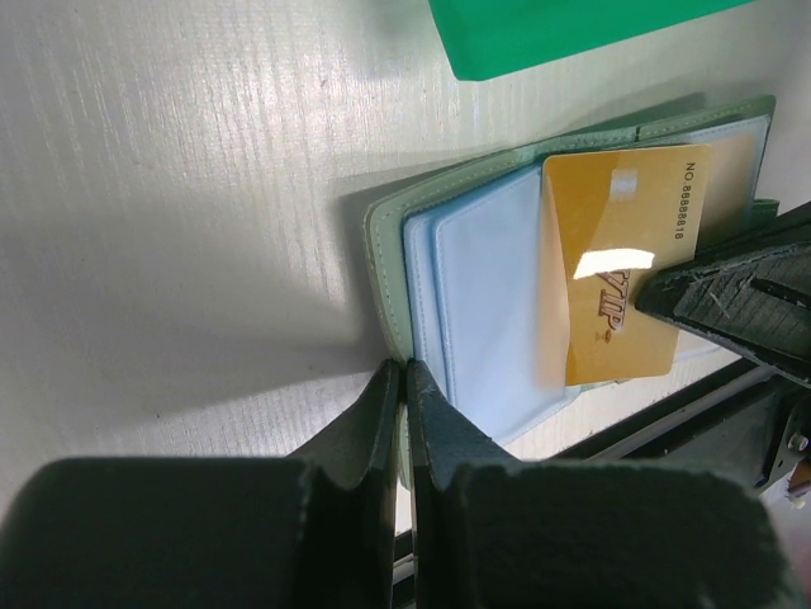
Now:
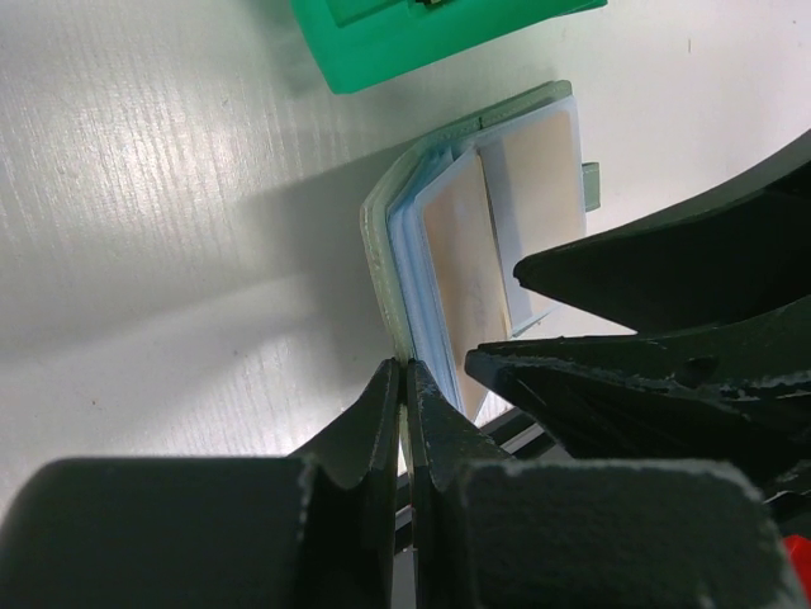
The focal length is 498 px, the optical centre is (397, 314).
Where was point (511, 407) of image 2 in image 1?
[593, 432]
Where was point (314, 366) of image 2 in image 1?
hidden
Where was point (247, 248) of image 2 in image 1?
[334, 253]
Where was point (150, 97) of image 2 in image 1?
[239, 74]
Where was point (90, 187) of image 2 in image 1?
[166, 179]
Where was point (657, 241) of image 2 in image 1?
moved
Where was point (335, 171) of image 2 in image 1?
[439, 168]
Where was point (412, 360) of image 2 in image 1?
on the gripper
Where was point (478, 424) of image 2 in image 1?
[556, 449]
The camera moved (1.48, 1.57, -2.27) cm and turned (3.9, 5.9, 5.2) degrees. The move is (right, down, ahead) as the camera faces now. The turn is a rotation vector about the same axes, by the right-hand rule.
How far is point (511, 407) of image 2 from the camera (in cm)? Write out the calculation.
Same point in image 1: (593, 432)
Lens distortion: small
With the camera's turn undone = (593, 432) rotated by (-3.9, -5.9, -5.2) degrees = (550, 448)
Disparity in y = 448 − 407 = 41 px
Pixels from centre = 448 − 314 = 134 px
Depth = (focal length × move down − pixels from centre × move ahead) ÷ disparity = (498 × 1.57 − 134 × (-2.27)) ÷ 41 = (781.86 − (-304.18)) ÷ 41 = 1086.04 ÷ 41 = 26.5 cm
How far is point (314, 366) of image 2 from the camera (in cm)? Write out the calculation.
Same point in image 1: hidden, so can't triangulate
Estimated depth ≈ 18.2 cm
